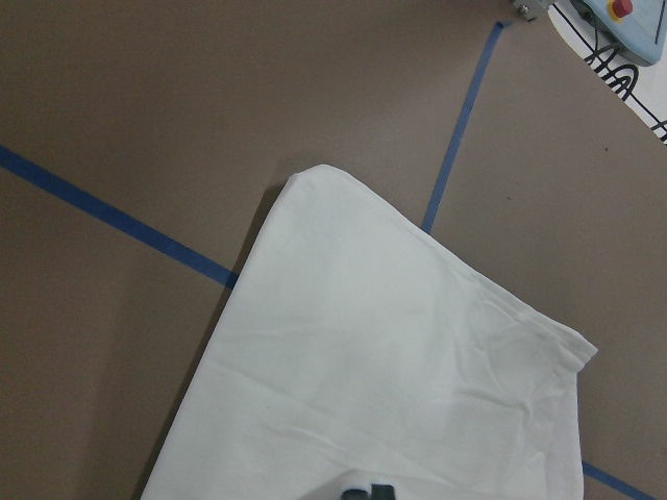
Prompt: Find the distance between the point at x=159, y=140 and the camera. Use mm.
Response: Roughly 295 mm from the viewpoint.

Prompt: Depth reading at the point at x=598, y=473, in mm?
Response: The point at x=598, y=473 sits about 437 mm away.

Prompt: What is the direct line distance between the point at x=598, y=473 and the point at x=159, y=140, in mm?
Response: They're about 460 mm apart.

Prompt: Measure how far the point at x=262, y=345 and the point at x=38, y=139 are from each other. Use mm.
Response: Approximately 172 mm.

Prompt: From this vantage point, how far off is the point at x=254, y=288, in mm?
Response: It's about 307 mm away.

